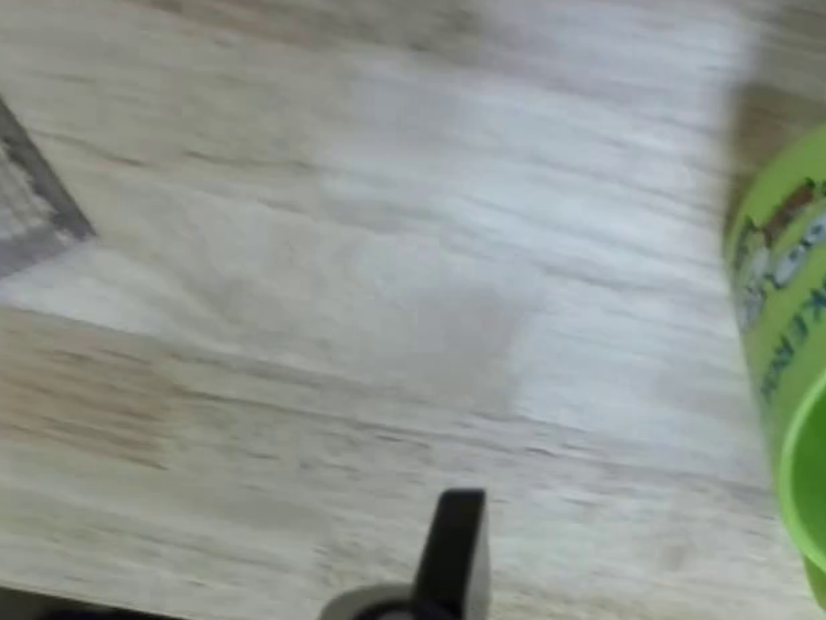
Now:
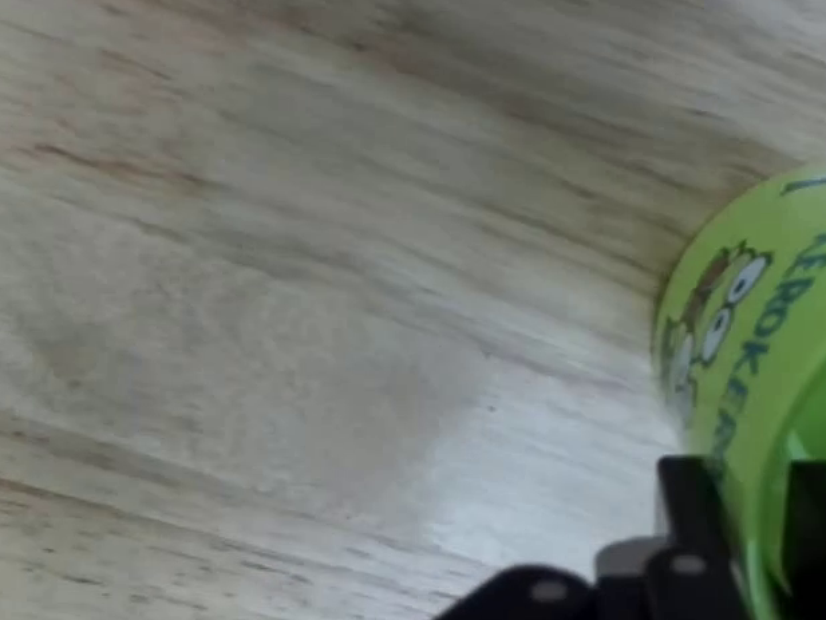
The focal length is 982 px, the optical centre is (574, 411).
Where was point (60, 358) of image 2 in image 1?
[223, 305]
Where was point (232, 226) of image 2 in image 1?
[337, 197]
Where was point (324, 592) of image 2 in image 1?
[441, 453]
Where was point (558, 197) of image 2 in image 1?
[597, 149]
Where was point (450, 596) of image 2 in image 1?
[539, 451]
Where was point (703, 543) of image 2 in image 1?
on the gripper
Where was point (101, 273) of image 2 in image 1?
[242, 241]
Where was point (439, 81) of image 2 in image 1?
[488, 65]
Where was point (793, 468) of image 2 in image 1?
moved
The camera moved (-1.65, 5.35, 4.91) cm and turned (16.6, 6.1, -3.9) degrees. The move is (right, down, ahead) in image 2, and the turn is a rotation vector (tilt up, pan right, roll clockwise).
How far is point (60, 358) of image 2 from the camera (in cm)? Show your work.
In image 1: (223, 305)
Lens distortion: small
Without the rotation = (223, 305) rotated by (-16.6, -6.1, 3.9) degrees = (95, 565)
Disparity in y = 565 - 358 = 207 px
Pixels from centre = 565 - 411 = 154 px
Depth = (focal length × move down - pixels from centre × move ahead) / disparity = (982 × 5.35 - 154 × 4.91) / 207 = (5253.7 - 756.14) / 207 = 4497.56 / 207 = 21.7 cm
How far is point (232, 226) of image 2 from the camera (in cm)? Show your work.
In image 1: (337, 197)
Lens distortion: small
Without the rotation = (337, 197) rotated by (-16.6, -6.1, 3.9) degrees = (235, 464)
Disparity in y = 464 - 226 = 238 px
Pixels from centre = 464 - 411 = 53 px
Depth = (focal length × move down - pixels from centre × move ahead) / disparity = (982 × 5.35 - 53 × 4.91) / 238 = (5253.7 - 260.23) / 238 = 4993.47 / 238 = 21.0 cm
